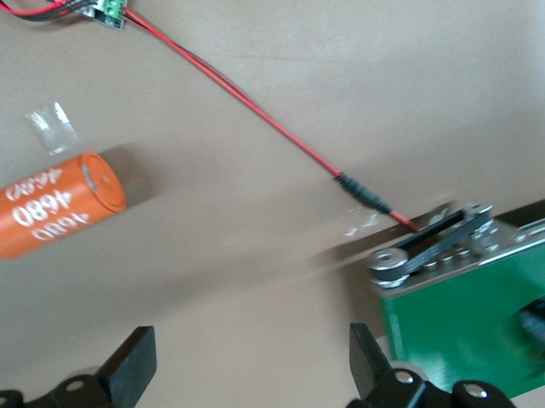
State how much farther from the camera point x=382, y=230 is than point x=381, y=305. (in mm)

49

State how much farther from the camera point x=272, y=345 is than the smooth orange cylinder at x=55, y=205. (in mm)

111

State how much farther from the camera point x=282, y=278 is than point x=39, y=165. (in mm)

63

